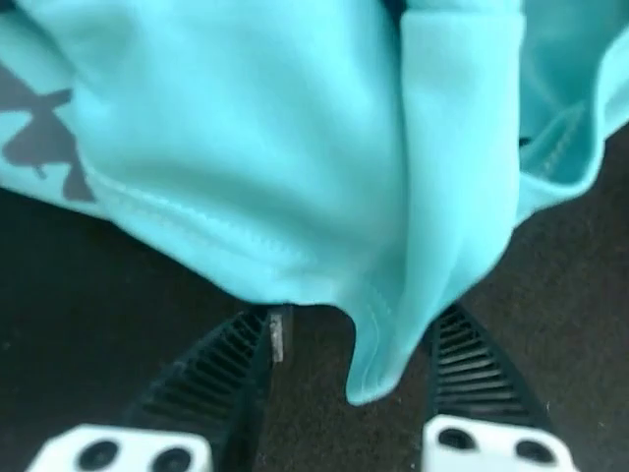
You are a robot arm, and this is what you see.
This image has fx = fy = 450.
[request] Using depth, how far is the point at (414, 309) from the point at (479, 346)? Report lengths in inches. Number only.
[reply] 0.7
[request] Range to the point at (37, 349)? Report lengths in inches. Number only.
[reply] 6.7
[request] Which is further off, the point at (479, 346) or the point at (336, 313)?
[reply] point at (336, 313)
